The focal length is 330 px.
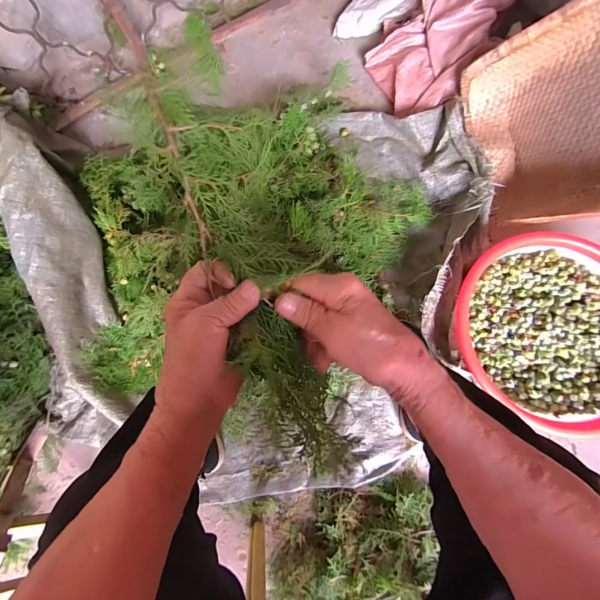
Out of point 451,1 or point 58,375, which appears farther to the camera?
point 451,1

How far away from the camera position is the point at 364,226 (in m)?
0.728

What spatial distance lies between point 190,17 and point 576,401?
3.880 ft

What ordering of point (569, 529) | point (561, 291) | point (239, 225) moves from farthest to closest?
1. point (561, 291)
2. point (239, 225)
3. point (569, 529)

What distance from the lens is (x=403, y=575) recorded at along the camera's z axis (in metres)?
0.608

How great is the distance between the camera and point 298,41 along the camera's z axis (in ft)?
2.697

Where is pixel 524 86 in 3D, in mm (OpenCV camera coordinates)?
(498, -478, 733)

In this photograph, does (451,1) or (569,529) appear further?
(451,1)

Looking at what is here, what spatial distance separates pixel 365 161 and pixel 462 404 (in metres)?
0.684

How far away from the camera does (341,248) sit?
71.2cm

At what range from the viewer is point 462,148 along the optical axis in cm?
72.9

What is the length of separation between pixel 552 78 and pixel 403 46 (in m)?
0.332

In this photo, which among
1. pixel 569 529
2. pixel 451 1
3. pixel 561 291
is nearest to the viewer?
pixel 569 529

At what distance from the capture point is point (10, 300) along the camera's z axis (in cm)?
67.9

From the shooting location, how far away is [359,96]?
81.8cm

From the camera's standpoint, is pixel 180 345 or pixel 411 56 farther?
pixel 411 56

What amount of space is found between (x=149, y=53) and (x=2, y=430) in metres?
0.917

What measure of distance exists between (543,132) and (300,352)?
817 millimetres

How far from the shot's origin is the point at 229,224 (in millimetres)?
280

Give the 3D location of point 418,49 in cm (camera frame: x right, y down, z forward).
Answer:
(28.4, -60.6, 77.7)

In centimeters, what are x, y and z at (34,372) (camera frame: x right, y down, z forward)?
(-56.9, 15.2, 68.9)

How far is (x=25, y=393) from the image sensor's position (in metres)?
0.685

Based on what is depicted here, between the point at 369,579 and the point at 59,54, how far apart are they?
1.289m
